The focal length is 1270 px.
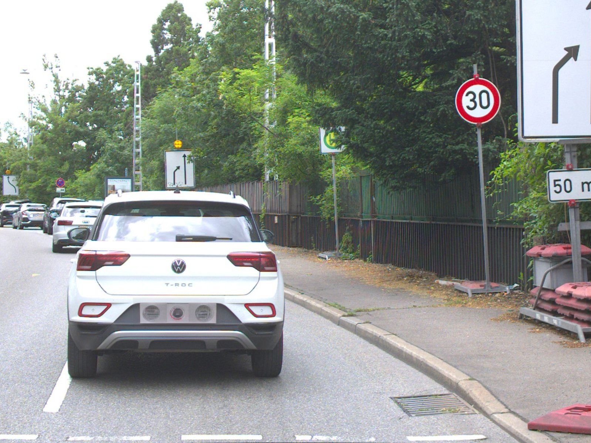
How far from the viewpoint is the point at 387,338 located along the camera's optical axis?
514 inches

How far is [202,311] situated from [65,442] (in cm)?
193

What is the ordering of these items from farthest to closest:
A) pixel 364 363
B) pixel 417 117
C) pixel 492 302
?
pixel 417 117
pixel 492 302
pixel 364 363

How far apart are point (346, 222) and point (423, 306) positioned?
11.5 metres

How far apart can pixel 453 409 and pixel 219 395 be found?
1.80 metres

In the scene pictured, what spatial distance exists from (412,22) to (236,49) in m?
33.3

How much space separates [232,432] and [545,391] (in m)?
2.51

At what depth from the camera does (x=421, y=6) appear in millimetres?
17087

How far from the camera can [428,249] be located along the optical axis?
22.3 m

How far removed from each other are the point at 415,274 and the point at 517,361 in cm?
1109

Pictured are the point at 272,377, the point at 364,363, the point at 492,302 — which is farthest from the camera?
the point at 492,302

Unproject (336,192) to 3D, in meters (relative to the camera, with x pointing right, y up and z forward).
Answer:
(0.94, 0.65, 29.07)

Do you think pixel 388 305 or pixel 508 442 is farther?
pixel 388 305

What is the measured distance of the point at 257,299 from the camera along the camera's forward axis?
9578mm

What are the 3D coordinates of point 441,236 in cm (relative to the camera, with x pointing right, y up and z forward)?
(249, -26, 2160)

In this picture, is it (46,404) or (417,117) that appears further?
(417,117)

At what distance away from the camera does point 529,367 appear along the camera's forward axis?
10.2 m

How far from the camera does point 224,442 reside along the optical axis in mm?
7830

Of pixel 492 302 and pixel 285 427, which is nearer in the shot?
pixel 285 427

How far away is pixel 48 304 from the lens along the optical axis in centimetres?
1758

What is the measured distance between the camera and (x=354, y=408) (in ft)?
30.3

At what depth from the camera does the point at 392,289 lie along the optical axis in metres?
19.2

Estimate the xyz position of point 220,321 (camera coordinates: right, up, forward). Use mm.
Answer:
(-552, -727, 9287)
